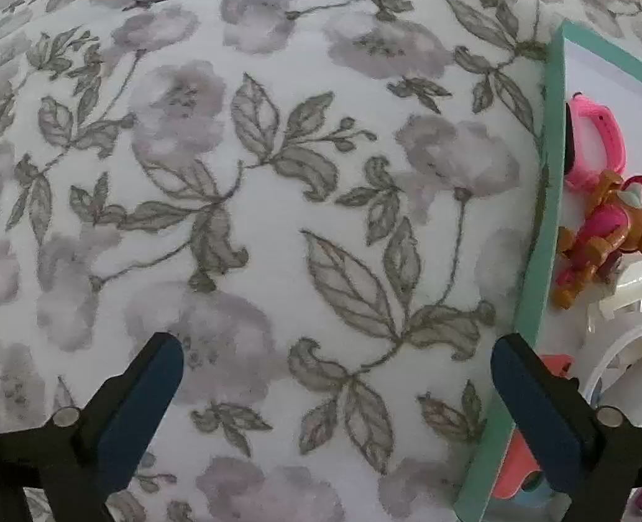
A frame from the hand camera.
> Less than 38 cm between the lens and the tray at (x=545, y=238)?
Yes
